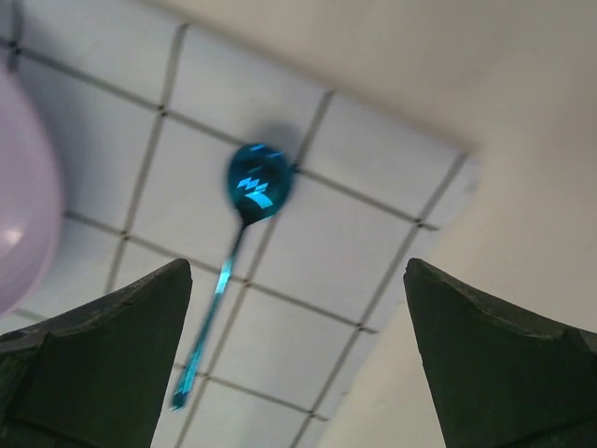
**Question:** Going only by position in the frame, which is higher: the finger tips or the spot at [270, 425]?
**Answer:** The finger tips

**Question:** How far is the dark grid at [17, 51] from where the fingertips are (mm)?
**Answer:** 194 millimetres

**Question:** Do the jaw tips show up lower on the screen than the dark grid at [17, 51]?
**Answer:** Yes

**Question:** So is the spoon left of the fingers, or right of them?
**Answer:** Left

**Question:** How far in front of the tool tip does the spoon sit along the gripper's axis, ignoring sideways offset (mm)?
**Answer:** 62 millimetres

